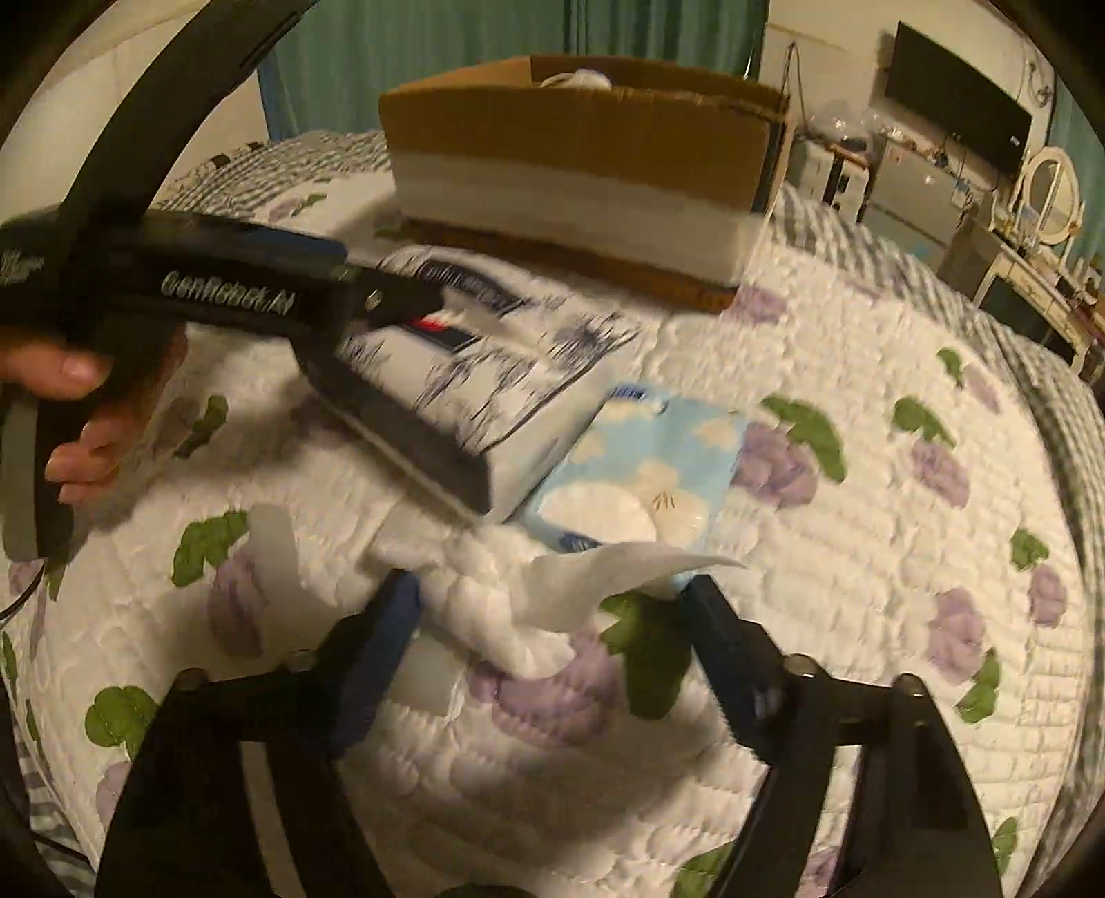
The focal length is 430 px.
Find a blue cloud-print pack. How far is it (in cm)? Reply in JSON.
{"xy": [650, 469], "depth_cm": 12.7}
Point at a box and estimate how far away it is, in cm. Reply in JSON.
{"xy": [650, 182], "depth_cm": 15.4}
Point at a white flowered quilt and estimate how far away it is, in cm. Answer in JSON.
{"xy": [891, 516], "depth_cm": 13.5}
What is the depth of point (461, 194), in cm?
19.8
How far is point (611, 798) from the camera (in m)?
0.093
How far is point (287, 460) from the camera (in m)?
0.155
